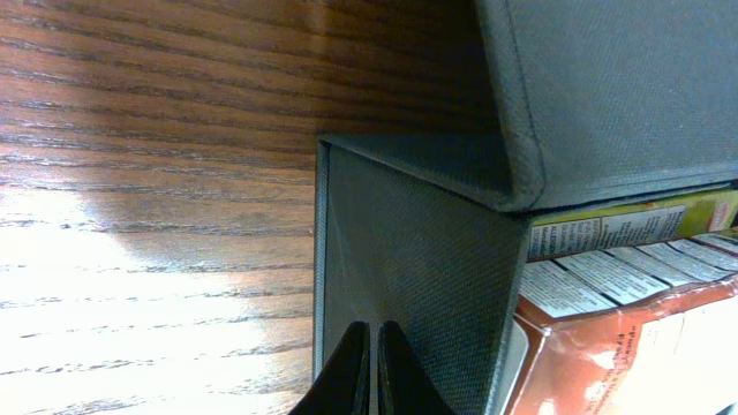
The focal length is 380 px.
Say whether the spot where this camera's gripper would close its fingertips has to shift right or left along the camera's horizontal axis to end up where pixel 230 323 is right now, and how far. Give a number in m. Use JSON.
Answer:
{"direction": "left", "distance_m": 0.047}

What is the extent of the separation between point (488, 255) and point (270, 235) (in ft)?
0.268

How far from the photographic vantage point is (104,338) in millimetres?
109

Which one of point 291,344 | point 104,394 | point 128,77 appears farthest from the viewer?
point 291,344

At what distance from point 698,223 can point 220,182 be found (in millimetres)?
148

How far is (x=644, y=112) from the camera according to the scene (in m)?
0.065

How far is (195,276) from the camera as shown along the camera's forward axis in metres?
0.117

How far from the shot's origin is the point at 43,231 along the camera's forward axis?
0.310ft

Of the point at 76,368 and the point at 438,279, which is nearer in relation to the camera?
the point at 438,279

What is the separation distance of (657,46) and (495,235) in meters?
0.051

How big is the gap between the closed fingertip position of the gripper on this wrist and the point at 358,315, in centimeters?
1.9

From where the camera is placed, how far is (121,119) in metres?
0.095

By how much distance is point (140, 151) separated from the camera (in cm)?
9.9

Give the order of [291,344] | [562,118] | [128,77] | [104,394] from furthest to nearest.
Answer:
[291,344], [104,394], [128,77], [562,118]

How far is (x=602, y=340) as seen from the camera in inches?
2.70

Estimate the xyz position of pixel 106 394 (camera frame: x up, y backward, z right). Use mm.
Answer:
(-58, -115, -82)

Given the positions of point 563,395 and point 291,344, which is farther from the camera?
point 291,344

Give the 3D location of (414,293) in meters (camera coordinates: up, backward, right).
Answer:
(-0.019, -0.084, 0.010)

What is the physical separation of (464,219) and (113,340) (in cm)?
11.0

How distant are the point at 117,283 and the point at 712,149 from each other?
0.146 metres

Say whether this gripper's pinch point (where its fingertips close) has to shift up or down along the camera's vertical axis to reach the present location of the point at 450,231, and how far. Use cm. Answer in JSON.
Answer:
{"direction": "up", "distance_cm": 2.9}

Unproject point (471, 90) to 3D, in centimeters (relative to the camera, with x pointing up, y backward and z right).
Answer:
(4.6, -14.6, 3.9)

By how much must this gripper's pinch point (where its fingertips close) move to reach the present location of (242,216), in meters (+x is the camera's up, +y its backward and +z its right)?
(0.031, -0.023, -0.040)

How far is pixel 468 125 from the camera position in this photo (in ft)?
0.496

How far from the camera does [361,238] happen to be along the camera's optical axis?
0.347 feet

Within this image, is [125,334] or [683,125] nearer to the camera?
[683,125]

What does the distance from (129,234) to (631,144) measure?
12.0 cm
